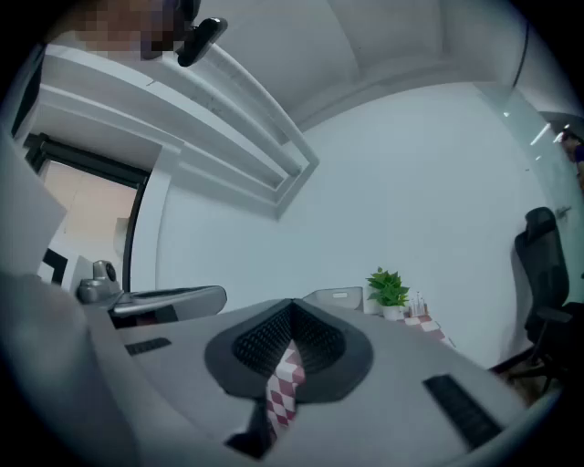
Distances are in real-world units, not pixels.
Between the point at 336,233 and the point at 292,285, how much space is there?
0.520 m

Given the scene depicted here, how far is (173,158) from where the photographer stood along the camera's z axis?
2.043ft

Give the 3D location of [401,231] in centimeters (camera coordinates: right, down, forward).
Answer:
(67.3, 0.9, 71.1)

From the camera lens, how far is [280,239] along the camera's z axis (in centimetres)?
120.5

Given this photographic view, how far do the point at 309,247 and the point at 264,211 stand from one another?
0.502 m

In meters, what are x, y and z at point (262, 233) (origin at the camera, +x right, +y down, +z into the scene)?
(-0.230, 0.027, 1.096)

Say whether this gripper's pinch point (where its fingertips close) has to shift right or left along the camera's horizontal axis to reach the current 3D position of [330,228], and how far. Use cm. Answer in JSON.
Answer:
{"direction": "right", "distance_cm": 29.7}

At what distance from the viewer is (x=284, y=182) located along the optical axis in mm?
1325

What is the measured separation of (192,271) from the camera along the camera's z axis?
607 millimetres

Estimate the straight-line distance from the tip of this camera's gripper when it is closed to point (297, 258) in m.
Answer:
0.986

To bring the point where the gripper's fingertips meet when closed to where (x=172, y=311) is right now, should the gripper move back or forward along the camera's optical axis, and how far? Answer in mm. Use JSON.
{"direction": "back", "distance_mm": 26}

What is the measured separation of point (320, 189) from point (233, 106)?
0.872m

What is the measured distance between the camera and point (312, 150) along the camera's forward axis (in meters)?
1.053

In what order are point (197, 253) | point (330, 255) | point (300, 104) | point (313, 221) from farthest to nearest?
point (300, 104) > point (313, 221) > point (330, 255) > point (197, 253)

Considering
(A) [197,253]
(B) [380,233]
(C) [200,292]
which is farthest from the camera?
(B) [380,233]

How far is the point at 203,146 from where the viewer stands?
0.838 m

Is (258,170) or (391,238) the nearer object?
(391,238)

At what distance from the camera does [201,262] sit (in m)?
0.658

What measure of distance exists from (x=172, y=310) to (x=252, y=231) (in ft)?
3.135

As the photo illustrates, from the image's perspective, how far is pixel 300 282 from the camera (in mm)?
1012

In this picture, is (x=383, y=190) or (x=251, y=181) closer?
(x=383, y=190)

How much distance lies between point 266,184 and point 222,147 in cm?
53.8

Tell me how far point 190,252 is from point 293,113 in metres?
2.141

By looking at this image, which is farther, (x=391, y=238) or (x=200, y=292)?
(x=391, y=238)

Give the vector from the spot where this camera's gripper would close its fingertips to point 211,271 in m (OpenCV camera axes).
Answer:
(-0.435, 0.179, 0.581)

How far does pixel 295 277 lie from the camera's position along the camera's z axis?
1046 mm

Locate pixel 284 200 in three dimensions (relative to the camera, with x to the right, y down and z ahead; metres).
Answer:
(-0.062, -0.278, 1.279)
